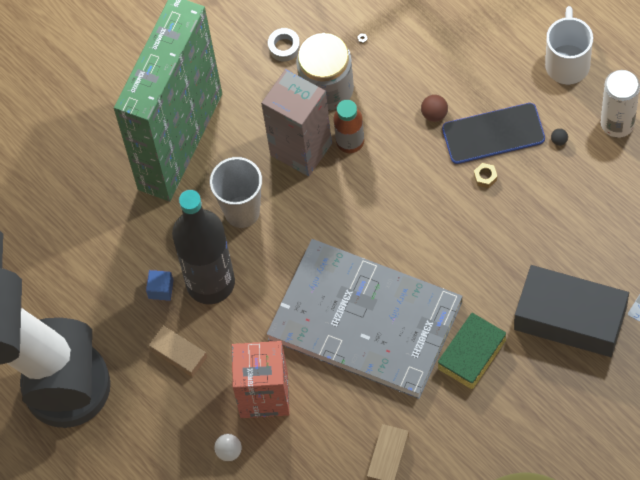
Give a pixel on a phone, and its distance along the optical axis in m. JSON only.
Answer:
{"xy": [493, 133], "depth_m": 3.830}

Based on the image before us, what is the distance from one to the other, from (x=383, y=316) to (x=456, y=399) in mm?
167

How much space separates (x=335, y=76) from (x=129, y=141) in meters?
0.344

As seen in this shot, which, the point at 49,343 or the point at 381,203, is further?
the point at 381,203

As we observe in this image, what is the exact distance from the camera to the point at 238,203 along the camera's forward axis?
3690mm

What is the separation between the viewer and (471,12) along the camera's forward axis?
3929 millimetres

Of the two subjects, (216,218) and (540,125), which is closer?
(216,218)

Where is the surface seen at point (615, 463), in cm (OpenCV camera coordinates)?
(43.5, 32.9, 361.1)

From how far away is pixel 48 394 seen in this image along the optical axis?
11.743 feet

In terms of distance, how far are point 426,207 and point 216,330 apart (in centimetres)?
37.8

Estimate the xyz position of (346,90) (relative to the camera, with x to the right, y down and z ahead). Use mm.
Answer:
(41, -234, 3835)

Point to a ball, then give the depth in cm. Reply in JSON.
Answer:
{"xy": [434, 108], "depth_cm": 381.8}

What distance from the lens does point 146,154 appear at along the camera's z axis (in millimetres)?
3686

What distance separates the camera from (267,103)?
3.679m

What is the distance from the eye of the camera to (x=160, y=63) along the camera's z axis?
3600mm

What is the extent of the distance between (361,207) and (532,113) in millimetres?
309

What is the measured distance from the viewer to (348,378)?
145.21 inches

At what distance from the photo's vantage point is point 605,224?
3.766 m
